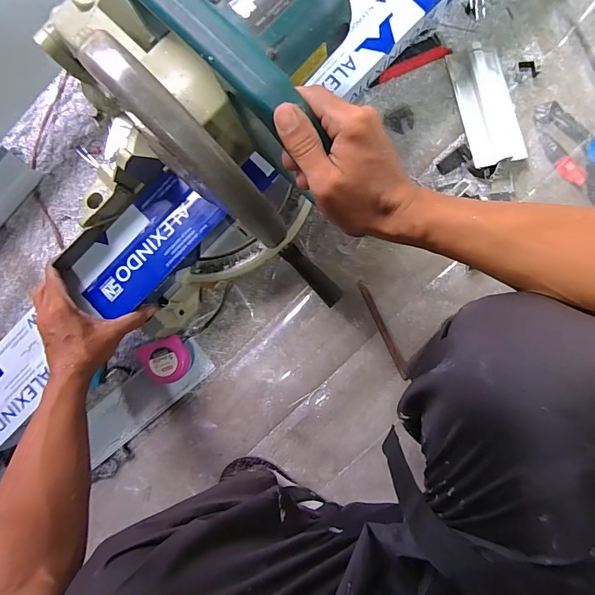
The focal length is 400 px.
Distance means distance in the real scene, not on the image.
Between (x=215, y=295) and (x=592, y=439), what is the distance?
1.663ft

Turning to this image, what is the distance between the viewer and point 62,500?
358 mm

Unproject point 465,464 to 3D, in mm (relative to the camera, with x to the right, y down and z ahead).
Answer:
(114, 113, 269)

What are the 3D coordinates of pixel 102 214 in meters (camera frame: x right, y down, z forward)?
(-0.247, -0.105, 0.504)

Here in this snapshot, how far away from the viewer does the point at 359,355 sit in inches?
23.90

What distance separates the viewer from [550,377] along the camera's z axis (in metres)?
0.22

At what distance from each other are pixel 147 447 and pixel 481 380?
55.5 centimetres

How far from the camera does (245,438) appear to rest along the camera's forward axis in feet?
2.00

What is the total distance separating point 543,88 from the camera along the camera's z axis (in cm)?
59.4

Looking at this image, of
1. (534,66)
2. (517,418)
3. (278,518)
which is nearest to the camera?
(517,418)

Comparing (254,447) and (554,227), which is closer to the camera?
(554,227)

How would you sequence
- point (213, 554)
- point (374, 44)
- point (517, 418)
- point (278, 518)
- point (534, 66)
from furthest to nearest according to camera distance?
point (534, 66), point (374, 44), point (278, 518), point (213, 554), point (517, 418)

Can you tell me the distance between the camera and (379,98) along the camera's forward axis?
61.4 cm

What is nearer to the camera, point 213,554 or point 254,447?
point 213,554

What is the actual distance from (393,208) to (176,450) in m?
0.51

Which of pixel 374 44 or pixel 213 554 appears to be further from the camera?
pixel 374 44

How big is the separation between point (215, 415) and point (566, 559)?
1.540 feet

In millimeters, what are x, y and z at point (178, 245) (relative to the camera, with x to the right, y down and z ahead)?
(-154, -67, 513)

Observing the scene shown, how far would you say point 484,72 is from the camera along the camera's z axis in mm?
590

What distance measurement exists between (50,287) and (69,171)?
0.26 metres

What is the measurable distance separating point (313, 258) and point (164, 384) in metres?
0.30

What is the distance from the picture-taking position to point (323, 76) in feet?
1.66

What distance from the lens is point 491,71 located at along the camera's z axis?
1.946ft
